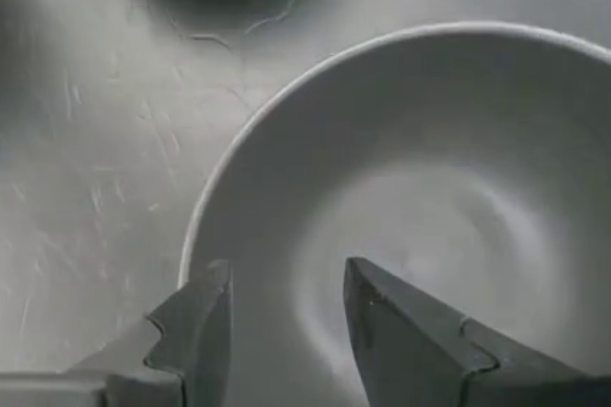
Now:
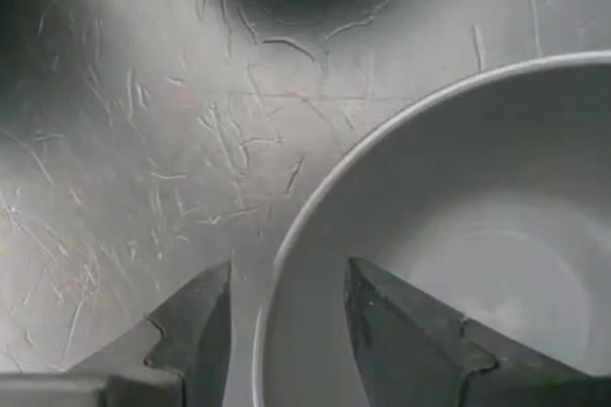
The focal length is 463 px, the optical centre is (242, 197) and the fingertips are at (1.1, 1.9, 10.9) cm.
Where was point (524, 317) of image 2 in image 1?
[432, 269]
